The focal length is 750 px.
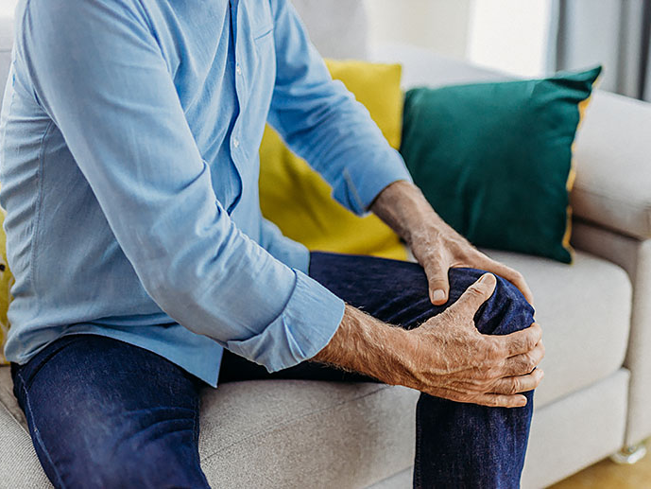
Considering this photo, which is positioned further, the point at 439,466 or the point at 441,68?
the point at 441,68

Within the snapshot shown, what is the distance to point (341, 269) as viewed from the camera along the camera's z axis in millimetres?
1178

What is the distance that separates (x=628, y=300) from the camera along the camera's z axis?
1400 millimetres

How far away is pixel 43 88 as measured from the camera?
2.50ft

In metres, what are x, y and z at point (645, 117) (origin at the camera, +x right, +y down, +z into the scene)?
(0.66, -0.26, 1.53)

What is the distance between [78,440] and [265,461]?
263 mm

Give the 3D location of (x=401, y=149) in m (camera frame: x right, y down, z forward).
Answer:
(0.16, -0.20, 1.57)

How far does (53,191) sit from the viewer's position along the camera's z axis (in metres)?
0.89

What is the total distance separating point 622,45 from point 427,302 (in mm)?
1993

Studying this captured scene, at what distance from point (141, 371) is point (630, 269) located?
94 cm

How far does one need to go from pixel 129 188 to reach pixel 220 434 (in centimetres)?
37

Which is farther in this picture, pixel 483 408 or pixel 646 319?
pixel 646 319

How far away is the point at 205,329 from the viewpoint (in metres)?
0.84

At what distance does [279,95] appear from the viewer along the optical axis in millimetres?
1251

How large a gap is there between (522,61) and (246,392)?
7.48 ft

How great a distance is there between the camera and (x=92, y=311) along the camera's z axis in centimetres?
94

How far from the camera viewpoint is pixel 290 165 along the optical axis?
1438mm

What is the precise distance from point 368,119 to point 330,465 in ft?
1.86

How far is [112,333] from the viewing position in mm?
960

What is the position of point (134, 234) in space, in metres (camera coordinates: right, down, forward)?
(-0.20, -0.01, 0.78)

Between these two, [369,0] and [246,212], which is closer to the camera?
[246,212]

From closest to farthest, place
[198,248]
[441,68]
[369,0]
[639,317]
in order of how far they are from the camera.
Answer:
1. [198,248]
2. [639,317]
3. [441,68]
4. [369,0]

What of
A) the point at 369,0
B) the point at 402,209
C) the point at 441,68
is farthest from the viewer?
the point at 369,0
